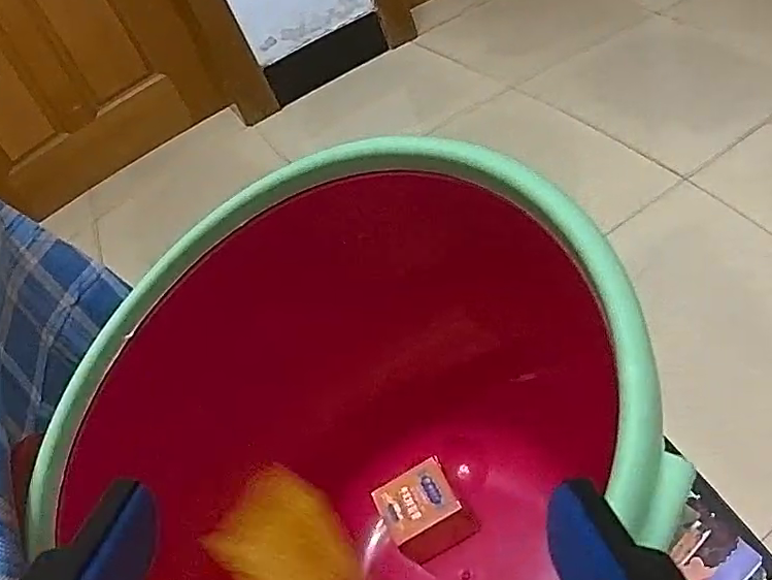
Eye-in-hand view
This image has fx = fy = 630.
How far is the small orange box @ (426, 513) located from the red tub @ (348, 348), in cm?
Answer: ~11.9 centimeters
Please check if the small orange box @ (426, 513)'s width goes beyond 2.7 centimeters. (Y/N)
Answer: Y
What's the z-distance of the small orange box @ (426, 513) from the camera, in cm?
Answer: ~38.1 centimeters
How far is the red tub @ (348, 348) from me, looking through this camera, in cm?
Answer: ~35.1 centimeters
